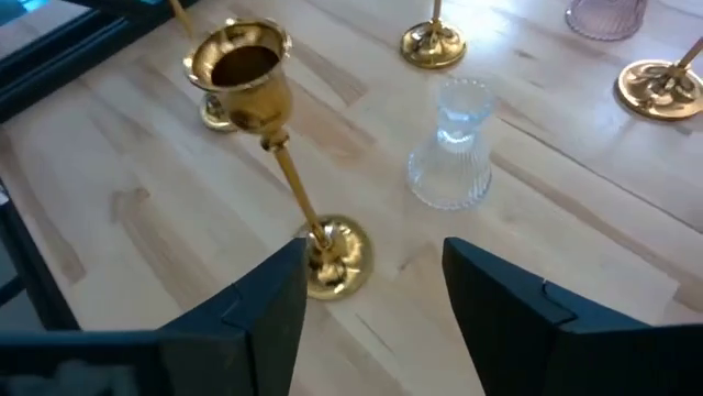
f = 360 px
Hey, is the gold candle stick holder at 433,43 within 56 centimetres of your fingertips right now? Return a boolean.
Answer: True
